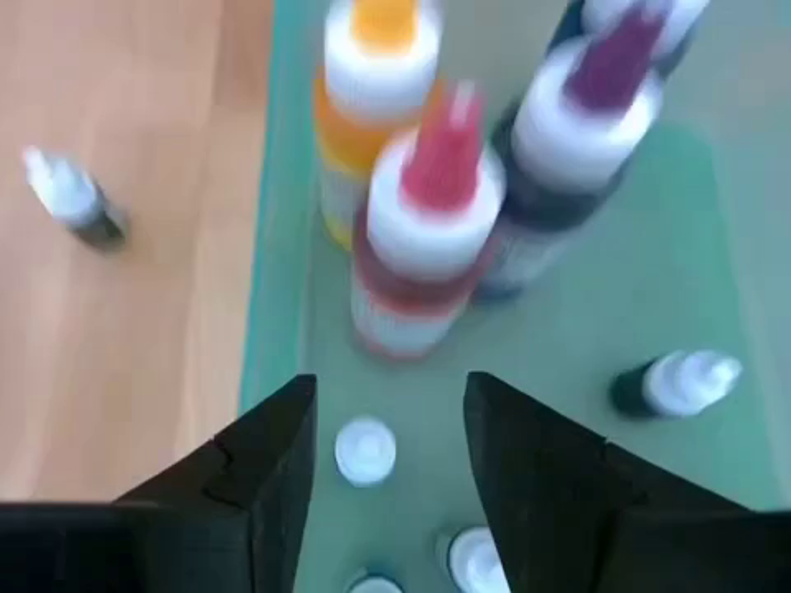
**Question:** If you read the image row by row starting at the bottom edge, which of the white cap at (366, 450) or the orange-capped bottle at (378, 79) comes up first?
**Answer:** the white cap

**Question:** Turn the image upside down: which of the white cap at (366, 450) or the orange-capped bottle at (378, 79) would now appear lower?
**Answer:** the orange-capped bottle

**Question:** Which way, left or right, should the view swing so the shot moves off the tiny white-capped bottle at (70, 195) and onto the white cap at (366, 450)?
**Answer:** right

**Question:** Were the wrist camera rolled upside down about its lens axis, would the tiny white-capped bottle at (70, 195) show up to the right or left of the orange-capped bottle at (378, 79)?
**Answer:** right

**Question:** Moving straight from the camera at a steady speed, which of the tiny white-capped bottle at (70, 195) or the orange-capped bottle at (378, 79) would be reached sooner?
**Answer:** the orange-capped bottle

